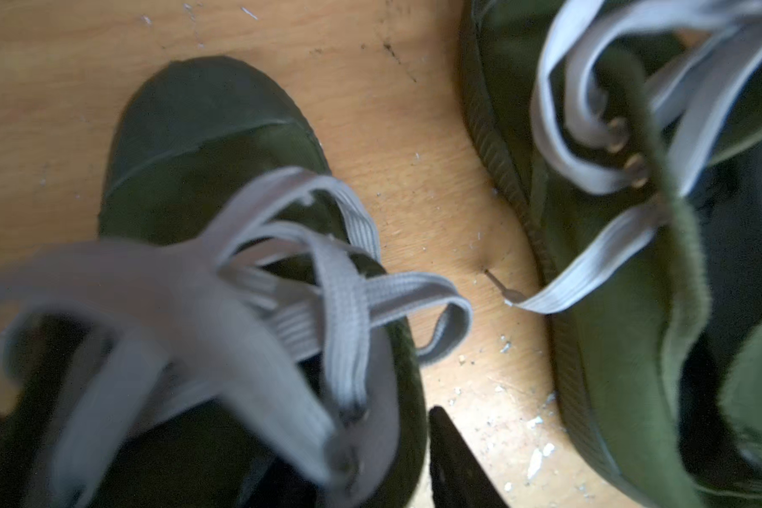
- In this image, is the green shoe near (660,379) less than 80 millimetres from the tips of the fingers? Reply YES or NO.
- NO
